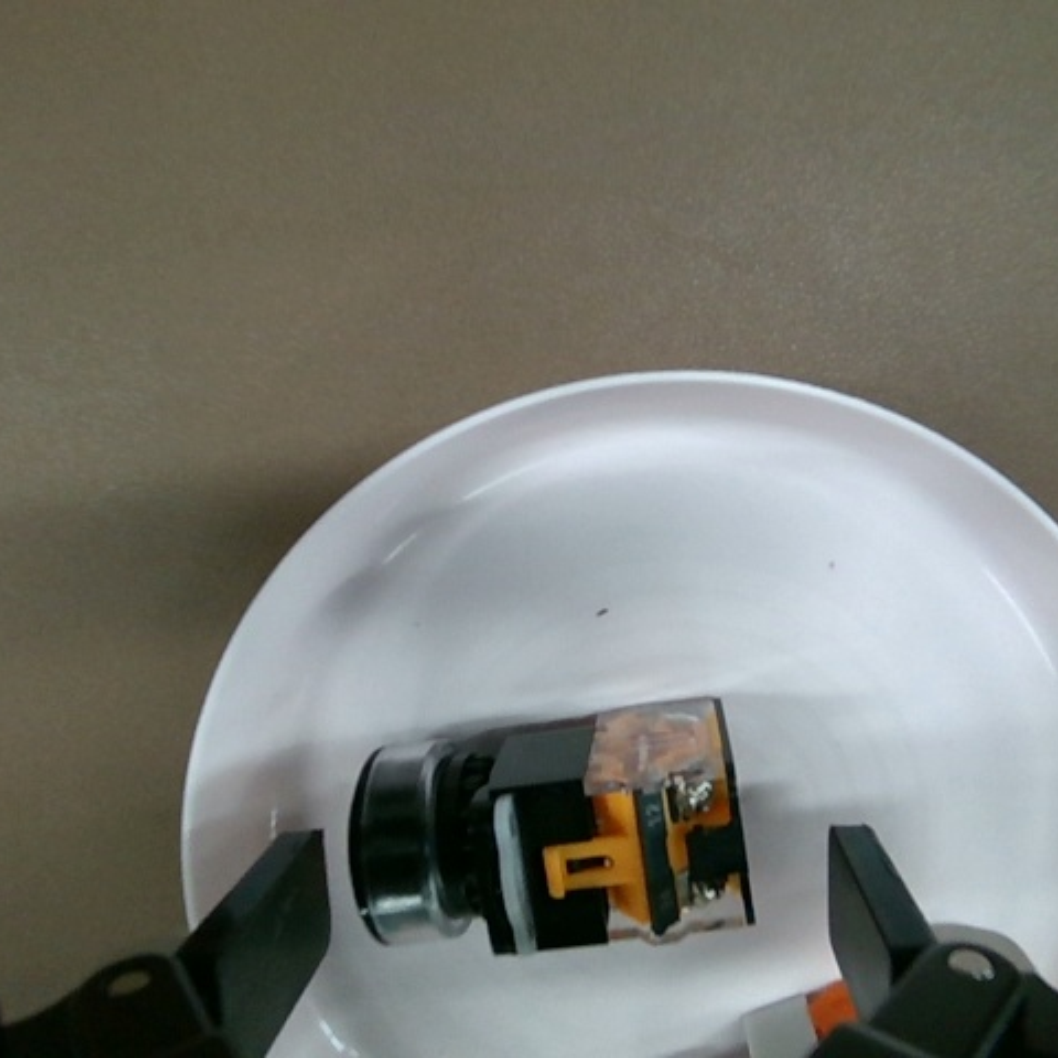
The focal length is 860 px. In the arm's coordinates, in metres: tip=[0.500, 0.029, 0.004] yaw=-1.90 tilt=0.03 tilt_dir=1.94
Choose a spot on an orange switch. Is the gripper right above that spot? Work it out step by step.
Orange switch: pixel (563, 856)
Going straight down, the gripper lands at: (576, 843)
Error right in the image ~ 0.000 m
Error up in the image ~ 0.010 m
Image right, in the arm's axes = (cos(yaw), sin(yaw)) = (cos(-1.90), sin(-1.90)) = (-0.323, -0.946)
Image up, in the arm's axes = (-sin(yaw), cos(yaw)) = (0.946, -0.323)
Move = error right * image right + error up * image up = 0.000 * (-0.323, -0.946) + 0.010 * (0.946, -0.323) = (0.009, -0.003) m
New position = tip + move = (0.500, 0.029) + (0.009, -0.003) = (0.509, 0.026) m
Distance to move = sqrt(0.009**2 + (-0.003)**2) = 0.009 m
Lined up (within 0.02 m)? 0.009 < 0.02, so yes
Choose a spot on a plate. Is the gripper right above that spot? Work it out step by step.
Plate: pixel (695, 508)
Going straight down, the gripper lands at: (576, 843)
Error right in the image ~ 0.024 m
Error up in the image ~ 0.063 m
Image right, in the arm's axes = (cos(yaw), sin(yaw)) = (cos(-1.90), sin(-1.90)) = (-0.323, -0.946)
Image up, in the arm's axes = (-sin(yaw), cos(yaw)) = (0.946, -0.323)
Move = error right * image right + error up * image up = 0.024 * (-0.323, -0.946) + 0.063 * (0.946, -0.323) = (0.052, -0.043) m
New position = tip + move = (0.500, 0.029) + (0.052, -0.043) = (0.552, -0.014) m
Distance to move = sqrt(0.052**2 + (-0.043)**2) = 0.067 m
Lined up (within 0.02 m)? 0.067 >= 0.02, so no
